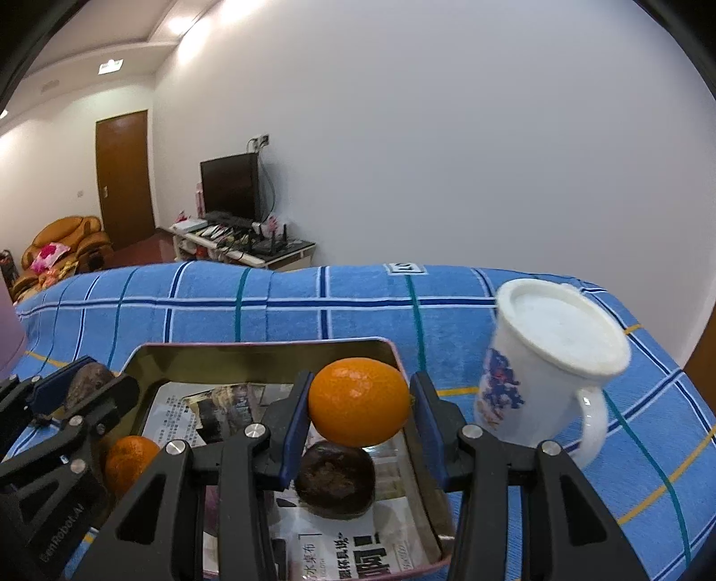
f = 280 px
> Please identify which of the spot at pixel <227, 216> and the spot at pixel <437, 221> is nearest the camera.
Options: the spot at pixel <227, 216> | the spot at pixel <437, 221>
the spot at pixel <437, 221>
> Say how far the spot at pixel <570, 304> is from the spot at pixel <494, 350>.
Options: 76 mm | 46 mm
76 mm
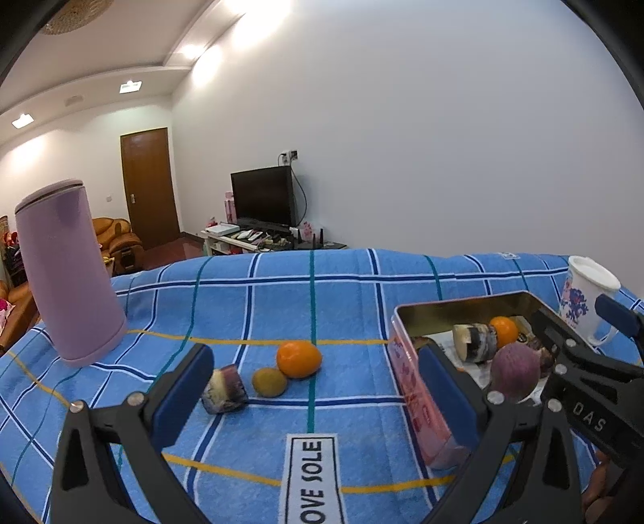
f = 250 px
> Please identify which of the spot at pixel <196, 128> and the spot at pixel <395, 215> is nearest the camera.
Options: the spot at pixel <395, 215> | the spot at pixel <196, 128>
the spot at pixel <395, 215>
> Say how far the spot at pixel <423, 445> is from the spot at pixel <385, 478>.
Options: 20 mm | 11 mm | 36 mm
36 mm
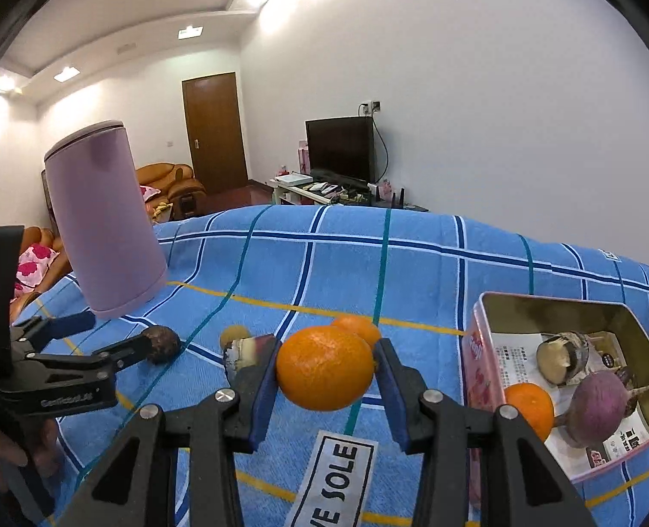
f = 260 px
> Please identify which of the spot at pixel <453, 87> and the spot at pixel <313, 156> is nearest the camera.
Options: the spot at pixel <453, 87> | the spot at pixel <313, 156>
the spot at pixel <453, 87>
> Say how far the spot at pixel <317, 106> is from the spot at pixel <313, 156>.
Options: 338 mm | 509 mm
509 mm
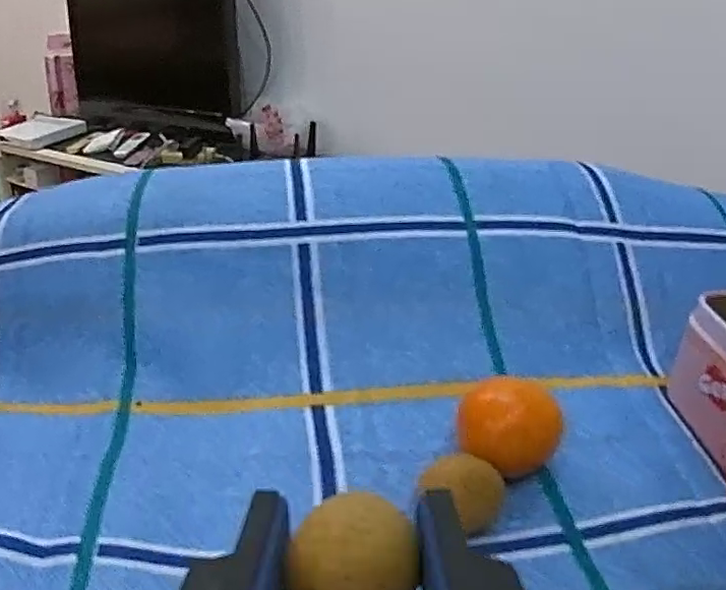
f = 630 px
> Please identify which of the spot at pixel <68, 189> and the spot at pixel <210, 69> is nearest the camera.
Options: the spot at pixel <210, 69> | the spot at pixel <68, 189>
the spot at pixel <68, 189>
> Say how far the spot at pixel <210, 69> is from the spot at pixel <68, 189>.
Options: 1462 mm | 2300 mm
1462 mm
